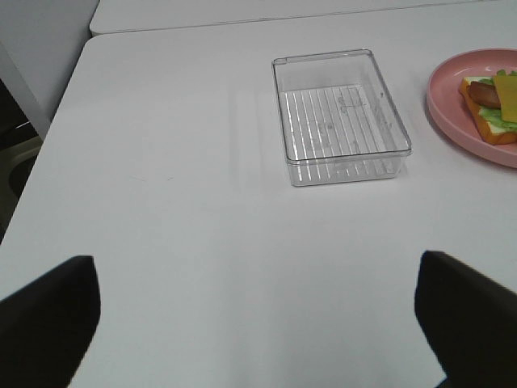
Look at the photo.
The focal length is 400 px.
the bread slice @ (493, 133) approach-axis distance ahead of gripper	0.335 m
